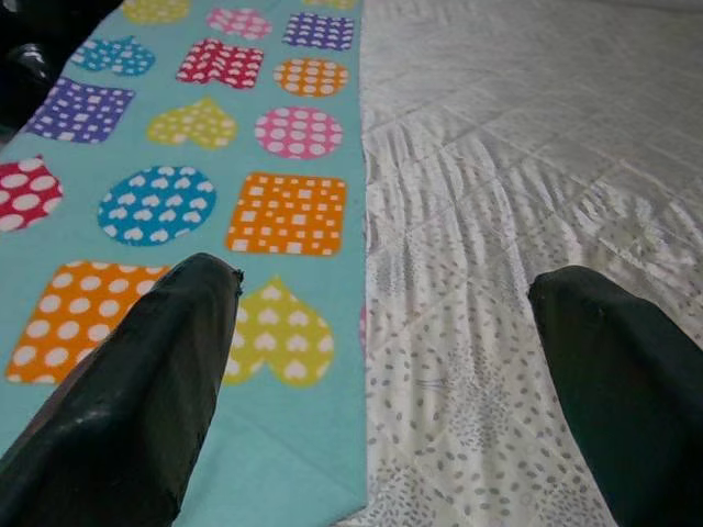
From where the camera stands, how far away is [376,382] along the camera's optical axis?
41.8 cm

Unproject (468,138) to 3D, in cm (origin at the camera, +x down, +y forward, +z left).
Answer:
(-18.7, 69.0, -18.1)

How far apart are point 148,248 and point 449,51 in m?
0.69

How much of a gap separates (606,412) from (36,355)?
0.46 m

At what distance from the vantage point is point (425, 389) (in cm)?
41.9

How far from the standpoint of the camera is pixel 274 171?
1.951 feet

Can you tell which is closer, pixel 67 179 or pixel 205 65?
pixel 67 179

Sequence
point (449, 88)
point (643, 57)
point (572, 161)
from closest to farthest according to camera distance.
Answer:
point (572, 161) → point (449, 88) → point (643, 57)

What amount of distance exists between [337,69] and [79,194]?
466 millimetres

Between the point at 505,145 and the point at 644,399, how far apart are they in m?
0.68

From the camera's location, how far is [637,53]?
97.0 centimetres

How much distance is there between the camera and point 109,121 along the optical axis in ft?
2.07

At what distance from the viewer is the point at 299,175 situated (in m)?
0.60

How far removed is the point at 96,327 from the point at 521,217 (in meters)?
0.51

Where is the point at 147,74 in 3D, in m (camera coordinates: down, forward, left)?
(-0.297, 0.712, 0.324)

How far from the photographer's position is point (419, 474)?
0.37m

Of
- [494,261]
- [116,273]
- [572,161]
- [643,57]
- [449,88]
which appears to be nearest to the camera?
[116,273]

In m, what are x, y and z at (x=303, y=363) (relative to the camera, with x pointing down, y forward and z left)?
(0.097, 0.420, 0.044)

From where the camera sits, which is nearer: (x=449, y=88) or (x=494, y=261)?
(x=494, y=261)

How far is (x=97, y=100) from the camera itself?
0.66m

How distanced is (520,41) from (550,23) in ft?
0.50

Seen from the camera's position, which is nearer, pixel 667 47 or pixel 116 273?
pixel 116 273

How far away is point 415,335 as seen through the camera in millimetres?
456
